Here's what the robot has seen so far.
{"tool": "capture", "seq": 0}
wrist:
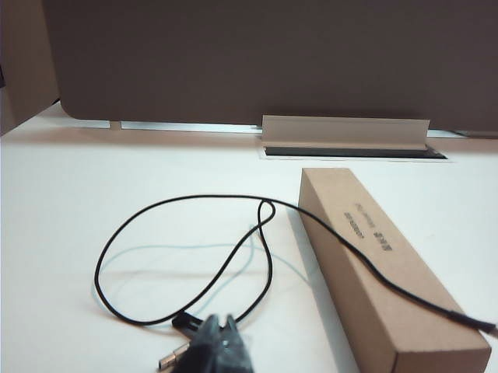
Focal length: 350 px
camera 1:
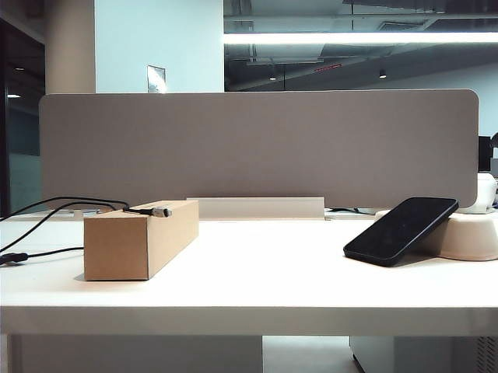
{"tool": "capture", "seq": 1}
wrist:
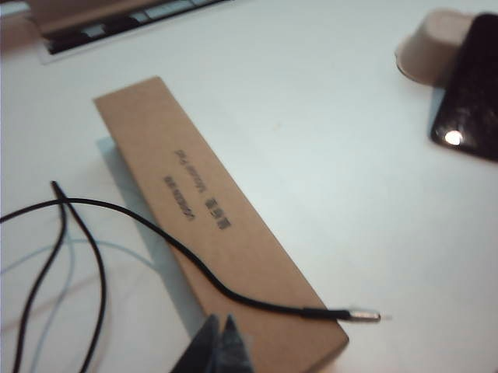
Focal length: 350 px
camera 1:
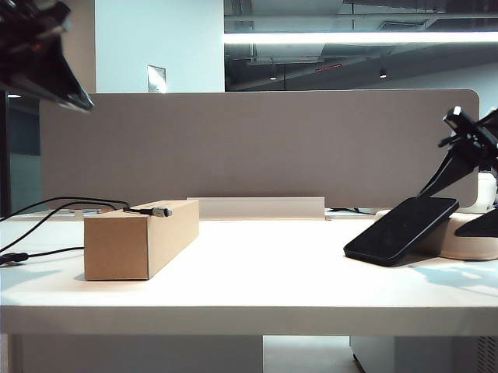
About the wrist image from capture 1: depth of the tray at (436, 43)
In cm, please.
42.2 cm

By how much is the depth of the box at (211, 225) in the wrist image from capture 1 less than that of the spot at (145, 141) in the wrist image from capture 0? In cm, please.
47.4 cm

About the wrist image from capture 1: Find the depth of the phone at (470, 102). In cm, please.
37.6 cm

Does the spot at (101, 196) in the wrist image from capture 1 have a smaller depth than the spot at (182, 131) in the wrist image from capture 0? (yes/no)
yes

